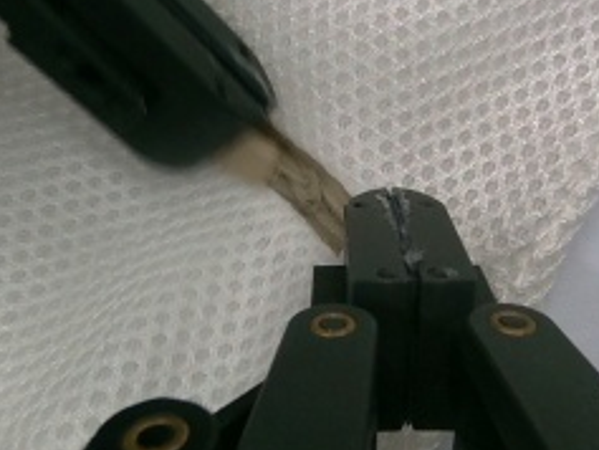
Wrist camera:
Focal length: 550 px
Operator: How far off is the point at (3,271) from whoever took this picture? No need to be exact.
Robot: about 14 centimetres
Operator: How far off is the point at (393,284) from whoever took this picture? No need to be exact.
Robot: about 8 centimetres
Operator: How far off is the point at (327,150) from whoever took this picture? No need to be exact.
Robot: about 14 centimetres
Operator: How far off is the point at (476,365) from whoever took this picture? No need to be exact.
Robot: about 7 centimetres
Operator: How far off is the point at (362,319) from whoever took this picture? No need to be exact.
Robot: about 7 centimetres
